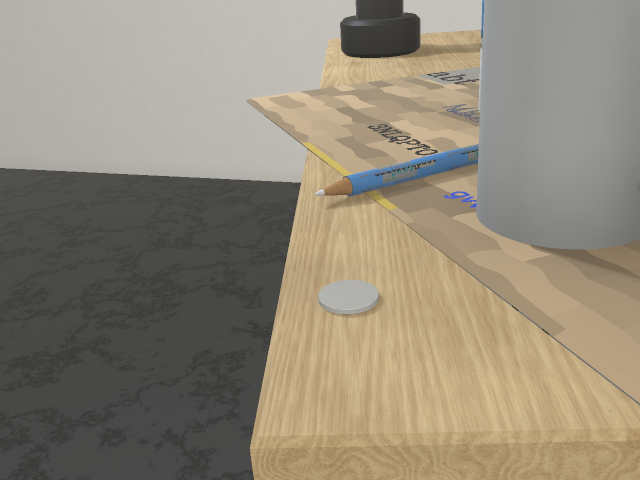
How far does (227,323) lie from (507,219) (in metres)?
1.811

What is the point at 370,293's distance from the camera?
21.7 cm

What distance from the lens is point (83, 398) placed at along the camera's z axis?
1.710m

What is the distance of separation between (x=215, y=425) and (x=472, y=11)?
188.9 cm

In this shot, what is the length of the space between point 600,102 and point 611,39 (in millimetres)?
20

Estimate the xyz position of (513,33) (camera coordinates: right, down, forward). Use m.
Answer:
(0.066, -0.070, 0.223)

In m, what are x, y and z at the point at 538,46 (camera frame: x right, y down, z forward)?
(0.072, -0.064, 0.218)

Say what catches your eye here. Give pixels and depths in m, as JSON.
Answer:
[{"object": "pen", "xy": [403, 172], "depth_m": 0.310}]

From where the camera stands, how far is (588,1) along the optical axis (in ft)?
0.674

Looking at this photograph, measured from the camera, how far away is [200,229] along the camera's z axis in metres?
2.693

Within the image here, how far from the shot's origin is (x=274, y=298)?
2.129 m

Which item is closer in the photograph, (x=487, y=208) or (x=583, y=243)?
(x=583, y=243)

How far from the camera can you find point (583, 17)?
20.8 centimetres

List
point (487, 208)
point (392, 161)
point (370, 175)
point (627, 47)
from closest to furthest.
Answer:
1. point (627, 47)
2. point (487, 208)
3. point (370, 175)
4. point (392, 161)

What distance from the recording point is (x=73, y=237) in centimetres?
270.1

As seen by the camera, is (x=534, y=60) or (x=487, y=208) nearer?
(x=534, y=60)

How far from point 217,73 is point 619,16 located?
2.974 m

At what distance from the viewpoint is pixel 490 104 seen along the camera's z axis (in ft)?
0.798
